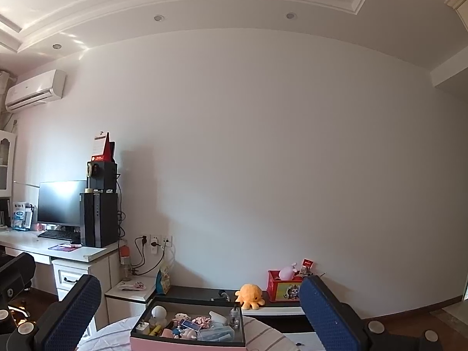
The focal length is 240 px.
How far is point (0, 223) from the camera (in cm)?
191.8
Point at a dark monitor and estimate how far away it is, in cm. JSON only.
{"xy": [60, 197], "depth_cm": 172.4}
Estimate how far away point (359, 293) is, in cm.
159.3
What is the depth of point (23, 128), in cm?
197.6
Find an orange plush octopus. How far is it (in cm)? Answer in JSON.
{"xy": [251, 295], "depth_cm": 141.9}
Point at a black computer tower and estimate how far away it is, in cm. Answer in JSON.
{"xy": [99, 207], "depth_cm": 148.2}
